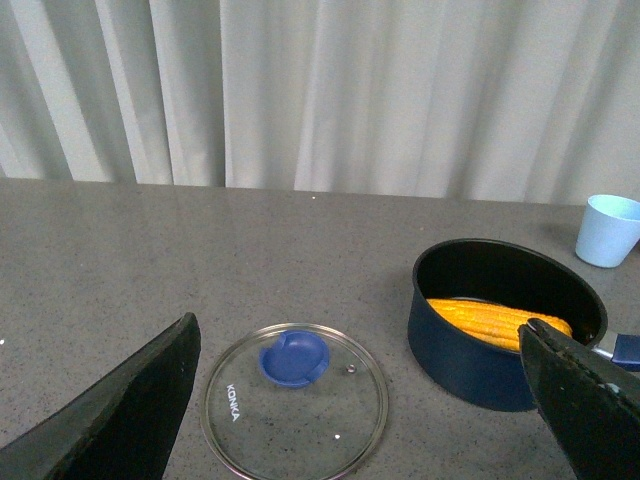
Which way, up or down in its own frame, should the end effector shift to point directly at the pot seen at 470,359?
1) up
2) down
2
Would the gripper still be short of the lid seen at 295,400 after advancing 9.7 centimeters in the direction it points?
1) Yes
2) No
1
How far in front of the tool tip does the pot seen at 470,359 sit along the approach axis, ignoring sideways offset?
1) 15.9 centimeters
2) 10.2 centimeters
1
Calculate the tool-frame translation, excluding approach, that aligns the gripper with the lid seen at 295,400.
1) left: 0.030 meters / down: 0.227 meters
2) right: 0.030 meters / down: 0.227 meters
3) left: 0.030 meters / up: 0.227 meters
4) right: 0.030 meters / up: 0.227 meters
1
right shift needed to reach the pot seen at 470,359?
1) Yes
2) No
1
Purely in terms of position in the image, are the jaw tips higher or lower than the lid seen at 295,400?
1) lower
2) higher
2
